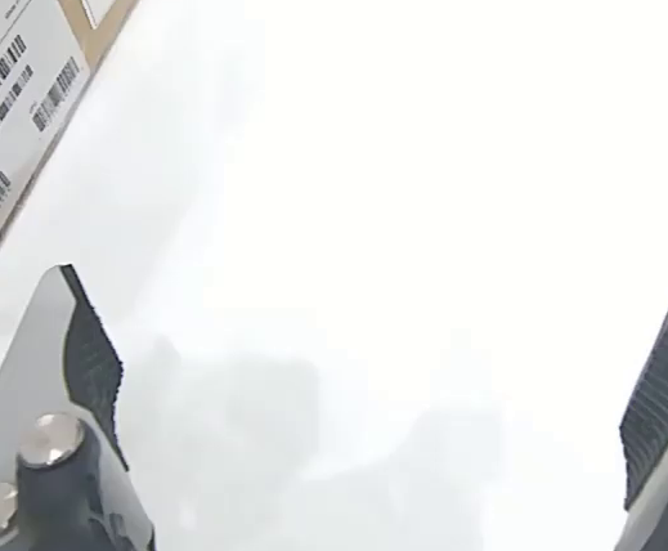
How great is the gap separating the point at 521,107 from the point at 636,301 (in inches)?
3.90

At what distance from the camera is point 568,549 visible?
215 millimetres

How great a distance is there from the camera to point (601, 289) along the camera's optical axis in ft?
0.803

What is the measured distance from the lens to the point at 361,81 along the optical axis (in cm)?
27.8

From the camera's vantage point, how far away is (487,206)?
0.257 m

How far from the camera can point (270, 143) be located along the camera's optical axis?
0.878 feet

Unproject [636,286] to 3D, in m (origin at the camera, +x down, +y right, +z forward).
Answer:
(0.007, 0.122, 0.246)

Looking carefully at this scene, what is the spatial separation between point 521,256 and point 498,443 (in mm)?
72

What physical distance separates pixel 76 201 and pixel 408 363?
0.145 metres

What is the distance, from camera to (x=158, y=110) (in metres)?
0.274

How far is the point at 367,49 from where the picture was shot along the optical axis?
0.284 m

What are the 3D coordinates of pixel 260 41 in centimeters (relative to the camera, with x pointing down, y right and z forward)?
(-10.6, -3.6, 28.5)

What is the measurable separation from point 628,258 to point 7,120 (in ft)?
0.806

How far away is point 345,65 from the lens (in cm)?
28.1

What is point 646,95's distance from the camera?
0.276 meters

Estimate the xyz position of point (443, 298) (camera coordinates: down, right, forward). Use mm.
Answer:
(11, 41, 243)

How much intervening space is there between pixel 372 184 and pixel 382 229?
0.021 metres

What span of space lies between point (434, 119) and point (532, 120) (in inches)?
1.78
